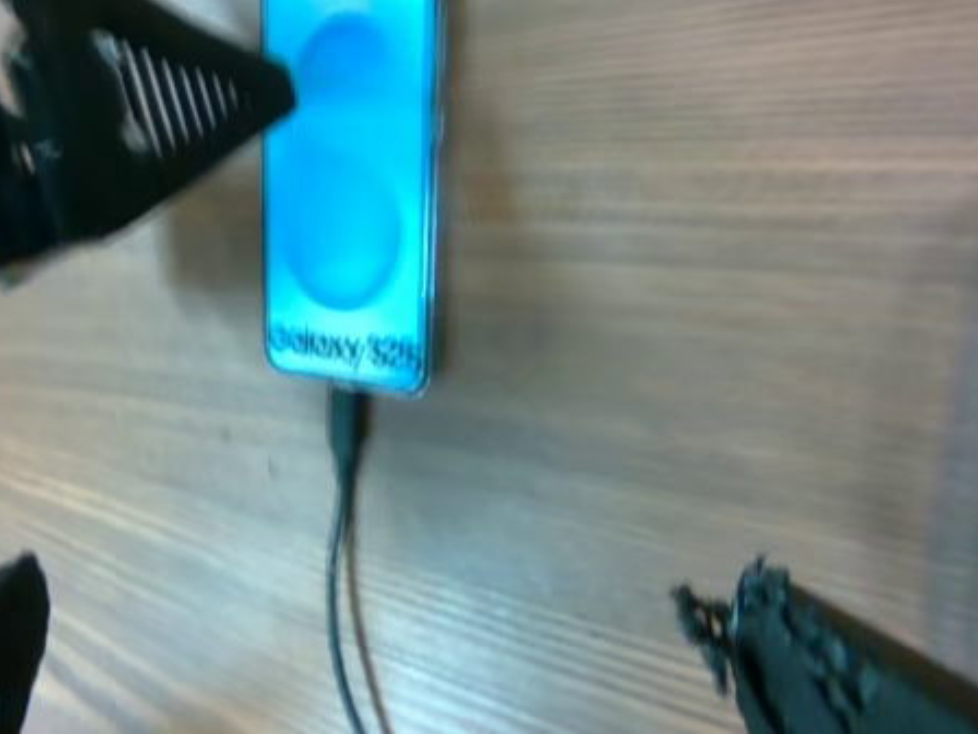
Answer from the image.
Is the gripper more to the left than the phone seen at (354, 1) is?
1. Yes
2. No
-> 2
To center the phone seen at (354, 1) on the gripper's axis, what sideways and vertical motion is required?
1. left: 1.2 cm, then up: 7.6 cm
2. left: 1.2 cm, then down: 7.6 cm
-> 1
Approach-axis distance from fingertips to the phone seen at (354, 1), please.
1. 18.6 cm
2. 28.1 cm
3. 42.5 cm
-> 1
